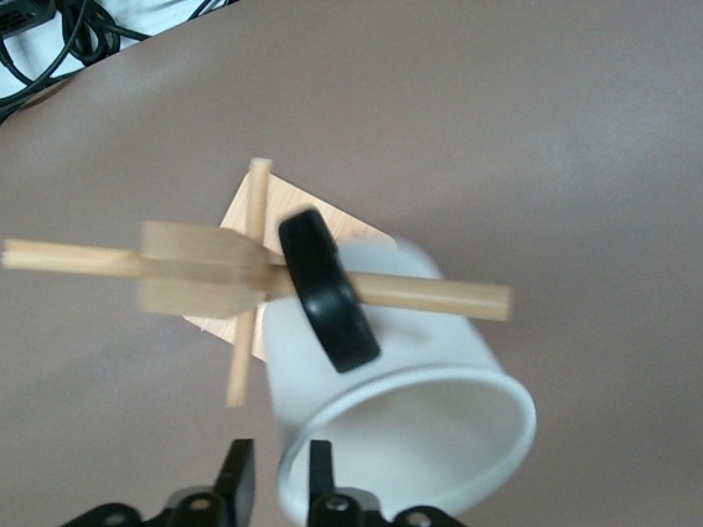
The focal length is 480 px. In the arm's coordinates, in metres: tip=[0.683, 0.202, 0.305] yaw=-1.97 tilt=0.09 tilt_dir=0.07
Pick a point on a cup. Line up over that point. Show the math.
Cup: at (428, 424)
Where the gripper would land: (282, 476)
Error right in the picture ≈ 0.063 m
Error up in the picture ≈ 0.004 m
Picture right, in the arm's axes = (cos(yaw), sin(yaw)) = (cos(-1.97), sin(-1.97)) = (-0.389, -0.921)
Picture up, in the arm's axes = (-sin(yaw), cos(yaw)) = (0.921, -0.389)
Move = error right × picture right + error up × picture up = 0.063 × (-0.389, -0.921) + 0.004 × (0.921, -0.389) = (-0.021, -0.060) m
Goal = tip + move = (0.683, 0.202) + (-0.021, -0.060) = (0.662, 0.142) m
Distance to move = √((-0.021)² + (-0.060)²) = 0.064 m
Already lined up (within 0.02 m)? 0.064 ≥ 0.02, so no
